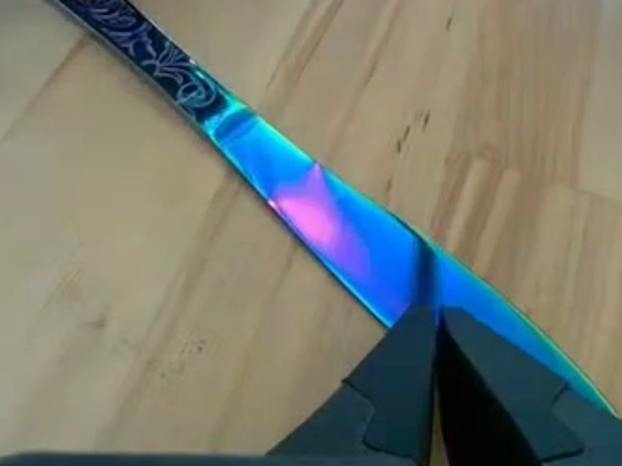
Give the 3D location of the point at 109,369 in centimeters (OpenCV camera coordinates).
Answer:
(-3.6, 2.5, 11.3)

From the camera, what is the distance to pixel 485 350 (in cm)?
8.2

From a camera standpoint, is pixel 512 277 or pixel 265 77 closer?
pixel 512 277

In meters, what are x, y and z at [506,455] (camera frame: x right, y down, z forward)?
(0.020, 0.023, 0.061)

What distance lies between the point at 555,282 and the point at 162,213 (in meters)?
0.083

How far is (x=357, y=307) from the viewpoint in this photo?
121 mm

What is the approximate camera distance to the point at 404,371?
0.250ft

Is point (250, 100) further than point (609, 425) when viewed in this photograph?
Yes

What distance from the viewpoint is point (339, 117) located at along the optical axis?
0.147 meters

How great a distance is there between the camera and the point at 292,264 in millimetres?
126

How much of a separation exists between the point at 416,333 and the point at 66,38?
0.118m

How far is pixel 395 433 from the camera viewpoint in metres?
0.062

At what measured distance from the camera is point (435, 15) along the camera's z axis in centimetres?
16.7

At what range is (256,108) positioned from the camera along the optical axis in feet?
0.484

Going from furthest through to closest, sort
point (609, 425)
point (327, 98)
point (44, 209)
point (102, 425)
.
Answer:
1. point (327, 98)
2. point (44, 209)
3. point (102, 425)
4. point (609, 425)

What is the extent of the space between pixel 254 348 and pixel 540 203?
71mm

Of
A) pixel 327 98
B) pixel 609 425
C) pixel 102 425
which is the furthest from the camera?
pixel 327 98

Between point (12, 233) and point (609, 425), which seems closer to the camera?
point (609, 425)

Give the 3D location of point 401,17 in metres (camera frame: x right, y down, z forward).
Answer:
(0.025, -0.060, 0.166)

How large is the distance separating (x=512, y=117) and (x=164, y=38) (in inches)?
3.44

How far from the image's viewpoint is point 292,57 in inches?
6.18

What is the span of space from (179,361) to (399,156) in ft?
0.218
